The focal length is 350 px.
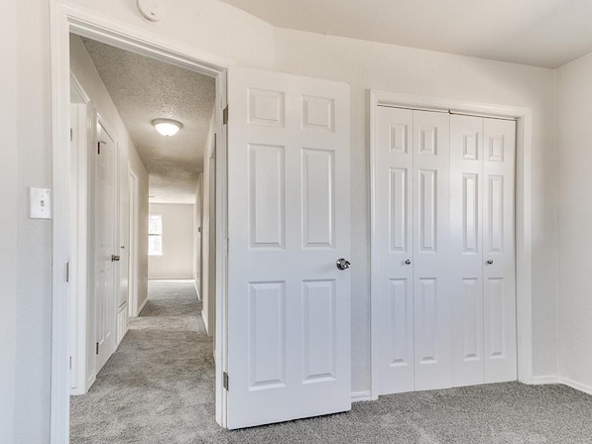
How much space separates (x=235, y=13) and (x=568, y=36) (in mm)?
2158

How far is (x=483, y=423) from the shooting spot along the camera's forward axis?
2028 millimetres

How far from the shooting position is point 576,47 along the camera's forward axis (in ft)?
8.00

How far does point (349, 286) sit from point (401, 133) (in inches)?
44.7

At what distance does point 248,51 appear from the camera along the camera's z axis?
2.11 meters

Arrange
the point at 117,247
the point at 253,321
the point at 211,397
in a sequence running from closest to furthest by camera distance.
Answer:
1. the point at 253,321
2. the point at 211,397
3. the point at 117,247

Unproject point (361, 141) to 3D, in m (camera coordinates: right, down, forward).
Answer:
(0.44, -0.54, 2.35)

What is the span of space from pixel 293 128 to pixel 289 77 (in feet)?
0.99

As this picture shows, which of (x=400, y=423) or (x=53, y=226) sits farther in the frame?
(x=400, y=423)

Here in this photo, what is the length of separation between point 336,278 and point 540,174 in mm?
1876

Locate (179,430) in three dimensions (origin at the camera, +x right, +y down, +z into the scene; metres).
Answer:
(-0.64, 1.15, 1.95)

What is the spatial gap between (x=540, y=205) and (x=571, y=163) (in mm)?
372

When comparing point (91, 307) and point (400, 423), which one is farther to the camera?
point (91, 307)

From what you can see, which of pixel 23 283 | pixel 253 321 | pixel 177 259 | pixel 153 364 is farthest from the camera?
pixel 177 259

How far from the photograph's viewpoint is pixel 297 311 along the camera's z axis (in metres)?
2.06

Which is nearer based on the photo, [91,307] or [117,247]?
[91,307]

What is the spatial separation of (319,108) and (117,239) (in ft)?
8.76

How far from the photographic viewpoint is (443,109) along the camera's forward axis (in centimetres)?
253

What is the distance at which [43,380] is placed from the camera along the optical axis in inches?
56.0

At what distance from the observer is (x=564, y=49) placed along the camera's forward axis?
2.47 m

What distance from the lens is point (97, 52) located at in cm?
252

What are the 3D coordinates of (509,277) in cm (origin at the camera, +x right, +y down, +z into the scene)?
(162, 42, 267)

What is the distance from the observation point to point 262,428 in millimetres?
1954
